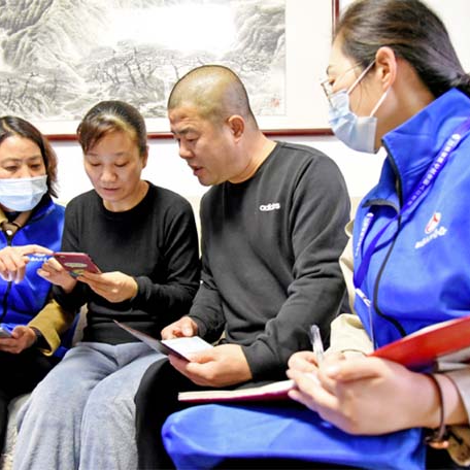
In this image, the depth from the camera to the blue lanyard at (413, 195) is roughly 119.6cm.
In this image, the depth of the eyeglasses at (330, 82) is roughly 135.0cm.
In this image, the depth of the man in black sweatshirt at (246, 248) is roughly 162.7cm.
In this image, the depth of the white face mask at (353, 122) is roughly 132.0cm.
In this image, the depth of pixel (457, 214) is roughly 109.5cm.
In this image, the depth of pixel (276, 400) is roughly 111.7cm.
